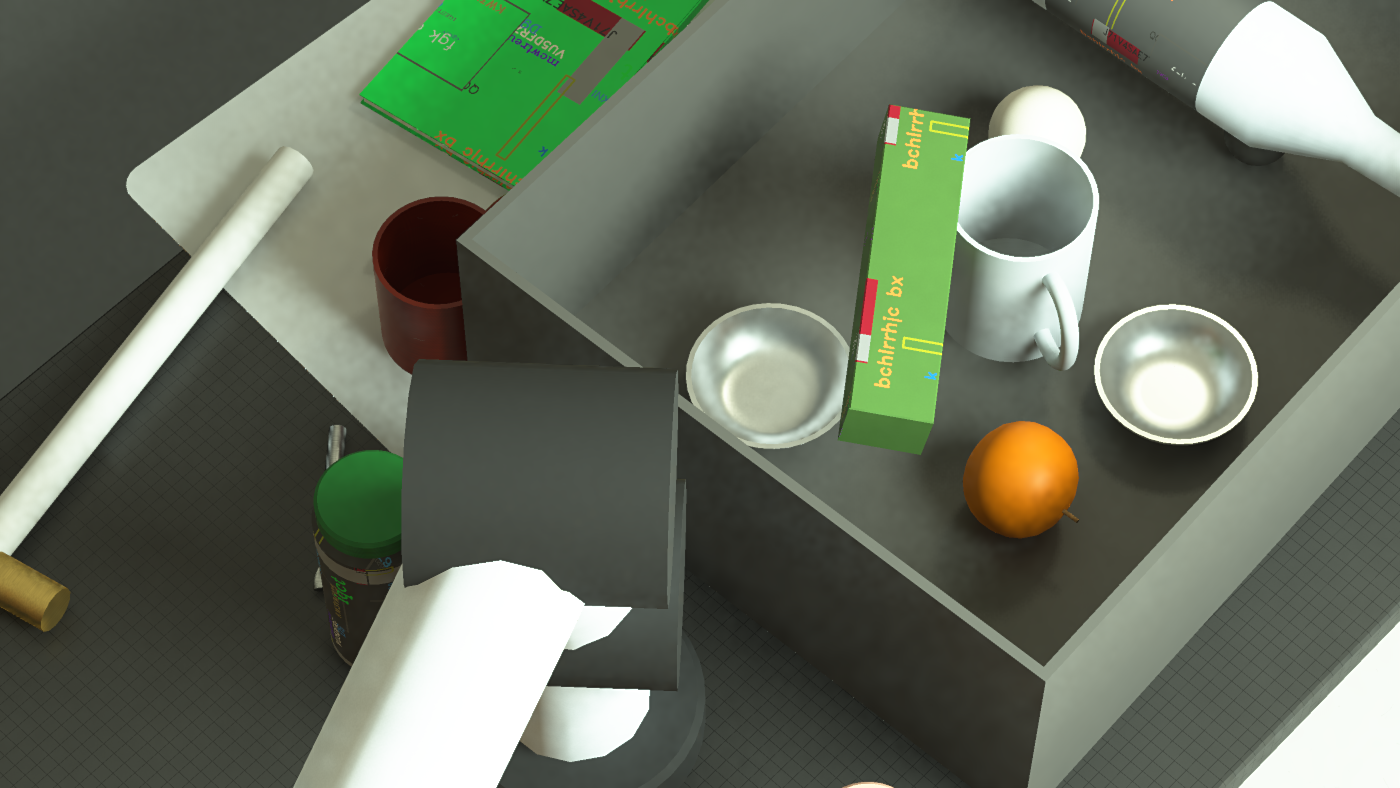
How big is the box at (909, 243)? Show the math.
Actual size ≈ 19.3 cm
Endpoints: (883, 447), (927, 111)
Apparent size = √((927 − 883)² + (447 − 111)²) = 339 px
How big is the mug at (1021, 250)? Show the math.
Actual size ≈ 13.3 cm
Endpoints: (1006, 361), (1038, 136)
Apparent size = √((1038 − 1006)² + (361 − 136)²) = 227 px
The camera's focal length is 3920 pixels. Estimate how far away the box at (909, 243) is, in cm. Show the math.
Distance = focal length × actual size ÷ apparent size = 3920 × 19.3 ÷ 339 = 223.2 cm
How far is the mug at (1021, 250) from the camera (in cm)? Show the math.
Distance = focal length × actual size ÷ apparent size = 3920 × 13.3 ÷ 227 = 229.7 cm
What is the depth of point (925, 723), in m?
2.092
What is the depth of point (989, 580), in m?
2.170
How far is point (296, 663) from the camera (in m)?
2.147
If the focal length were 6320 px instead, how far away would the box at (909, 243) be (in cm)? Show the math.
Distance = focal length × actual size ÷ apparent size = 6320 × 19.3 ÷ 339 = 359.8 cm
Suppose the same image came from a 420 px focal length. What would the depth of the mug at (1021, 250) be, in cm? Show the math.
Distance = focal length × actual size ÷ apparent size = 420 × 13.3 ÷ 227 = 24.6 cm
